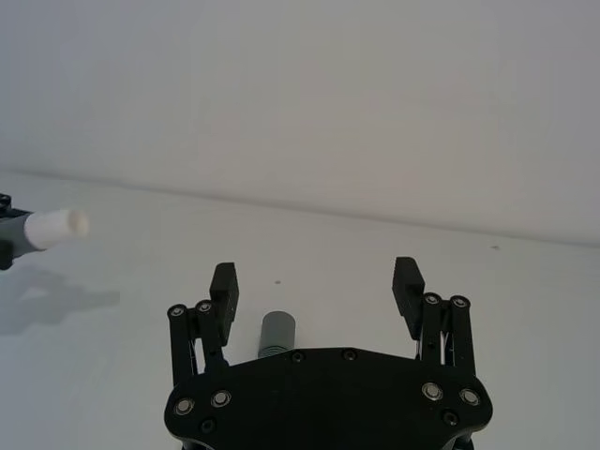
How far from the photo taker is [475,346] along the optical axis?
306mm

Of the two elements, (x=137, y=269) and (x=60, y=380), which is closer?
(x=60, y=380)

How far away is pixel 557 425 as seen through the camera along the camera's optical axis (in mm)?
250

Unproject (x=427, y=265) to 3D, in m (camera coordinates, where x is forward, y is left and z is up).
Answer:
(0.393, -0.134, -0.044)

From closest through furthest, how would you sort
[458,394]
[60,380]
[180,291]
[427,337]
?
[458,394] < [427,337] < [60,380] < [180,291]

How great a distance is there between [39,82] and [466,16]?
0.486m

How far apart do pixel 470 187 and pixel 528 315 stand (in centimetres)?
15.0

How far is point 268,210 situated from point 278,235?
0.184ft

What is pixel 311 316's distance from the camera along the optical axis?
32.7 cm

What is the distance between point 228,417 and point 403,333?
0.245 metres

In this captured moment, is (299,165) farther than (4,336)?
Yes

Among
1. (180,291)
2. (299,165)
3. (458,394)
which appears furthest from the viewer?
(299,165)

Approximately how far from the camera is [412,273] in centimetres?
15.9

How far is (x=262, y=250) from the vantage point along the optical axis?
402mm

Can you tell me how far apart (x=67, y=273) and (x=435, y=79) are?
0.407 m

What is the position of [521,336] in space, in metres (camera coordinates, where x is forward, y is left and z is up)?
(0.316, -0.190, -0.096)

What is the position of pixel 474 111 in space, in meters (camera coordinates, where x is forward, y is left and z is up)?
(0.369, -0.175, 0.115)

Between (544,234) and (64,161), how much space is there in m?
0.627

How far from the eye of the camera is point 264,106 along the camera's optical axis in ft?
1.342

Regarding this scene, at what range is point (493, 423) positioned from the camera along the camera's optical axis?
9.86 inches

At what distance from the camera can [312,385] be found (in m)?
0.107

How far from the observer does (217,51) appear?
387 mm
